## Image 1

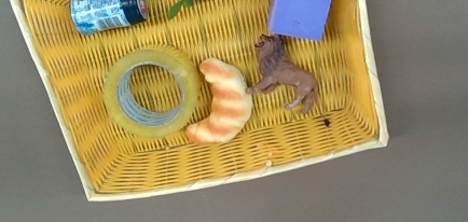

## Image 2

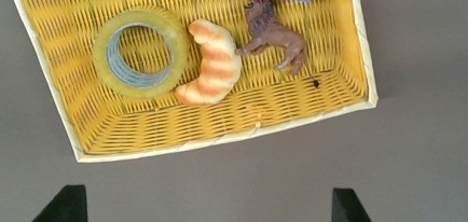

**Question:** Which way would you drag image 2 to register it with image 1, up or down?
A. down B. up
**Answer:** A

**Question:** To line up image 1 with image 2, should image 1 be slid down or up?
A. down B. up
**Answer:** B

